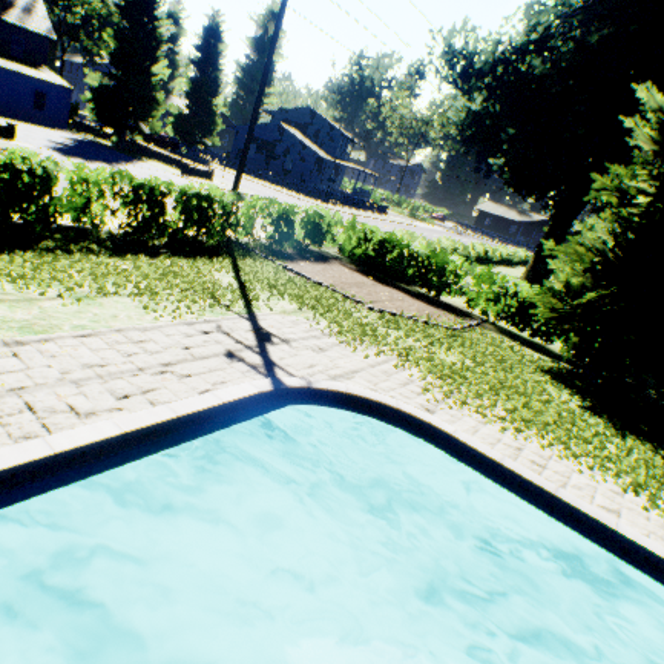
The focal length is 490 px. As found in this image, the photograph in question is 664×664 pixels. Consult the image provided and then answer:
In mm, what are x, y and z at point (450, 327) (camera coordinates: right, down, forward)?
(3618, -183, 16012)

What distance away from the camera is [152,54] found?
3694cm

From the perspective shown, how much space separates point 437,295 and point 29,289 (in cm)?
1461

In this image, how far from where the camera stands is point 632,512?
8319mm

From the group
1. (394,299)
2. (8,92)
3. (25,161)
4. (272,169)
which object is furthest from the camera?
(272,169)

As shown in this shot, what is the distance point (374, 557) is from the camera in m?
9.59

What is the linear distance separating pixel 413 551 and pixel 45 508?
653cm

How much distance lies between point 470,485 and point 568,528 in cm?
146

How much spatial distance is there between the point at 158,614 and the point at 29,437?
363 cm

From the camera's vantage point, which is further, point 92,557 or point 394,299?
point 394,299

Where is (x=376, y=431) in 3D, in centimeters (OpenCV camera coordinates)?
(75, 179, 913)

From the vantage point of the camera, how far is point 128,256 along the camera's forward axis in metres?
11.7

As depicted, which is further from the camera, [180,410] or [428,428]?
[428,428]

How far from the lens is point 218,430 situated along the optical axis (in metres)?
7.25

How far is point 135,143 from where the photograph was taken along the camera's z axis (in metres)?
39.7

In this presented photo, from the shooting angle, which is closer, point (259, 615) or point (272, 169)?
point (259, 615)

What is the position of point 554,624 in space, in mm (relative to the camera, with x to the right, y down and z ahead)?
(3359, 4494, 8185)

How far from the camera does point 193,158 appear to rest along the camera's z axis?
5337cm

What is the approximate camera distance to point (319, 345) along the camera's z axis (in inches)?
417

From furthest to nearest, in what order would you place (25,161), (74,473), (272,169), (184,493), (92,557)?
1. (272,169)
2. (25,161)
3. (184,493)
4. (92,557)
5. (74,473)

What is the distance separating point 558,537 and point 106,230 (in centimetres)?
1268

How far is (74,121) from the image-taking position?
145ft

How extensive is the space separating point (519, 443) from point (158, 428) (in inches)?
253
